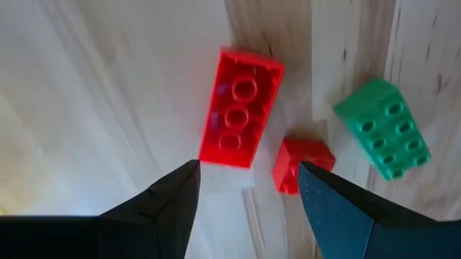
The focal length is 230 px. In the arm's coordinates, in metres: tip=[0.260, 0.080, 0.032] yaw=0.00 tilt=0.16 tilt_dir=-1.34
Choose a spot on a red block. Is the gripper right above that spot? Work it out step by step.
Red block: at (240, 108)
Spot straight below the gripper: (248, 142)
Error right in the picture ≈ -0.004 m
Error up in the picture ≈ 0.022 m
Picture right, in the arm's axes = (cos(yaw), sin(yaw)) = (cos(0.00), sin(0.00)) = (1.000, 0.000)
Picture up, in the arm's axes = (-sin(yaw), cos(yaw)) = (0.000, 1.000)
Move = error right × picture right + error up × picture up = -0.004 × (1.000, 0.000) + 0.022 × (0.000, 1.000) = (-0.004, 0.022) m
Goal = tip + move = (0.260, 0.080) + (-0.004, 0.022) = (0.256, 0.102) m
Length of the move = √((-0.004)² + 0.022²) = 0.022 m
Lined up (within 0.02 m)? 0.022 ≥ 0.02, so no
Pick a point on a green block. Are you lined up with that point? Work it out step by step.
Green block: at (383, 126)
Spot straight below the gripper: (248, 142)
Error right in the picture ≈ 0.078 m
Error up in the picture ≈ 0.008 m
Picture right, in the arm's axes = (cos(yaw), sin(yaw)) = (cos(0.00), sin(0.00)) = (1.000, 0.000)
Picture up, in the arm's axes = (-sin(yaw), cos(yaw)) = (0.000, 1.000)
Move = error right × picture right + error up × picture up = 0.078 × (1.000, 0.000) + 0.008 × (0.000, 1.000) = (0.078, 0.008) m
Goal = tip + move = (0.260, 0.080) + (0.078, 0.008) = (0.338, 0.088) m
Length of the move = √(0.078² + 0.008²) = 0.078 m
Lined up (within 0.02 m)? 0.078 ≥ 0.02, so no
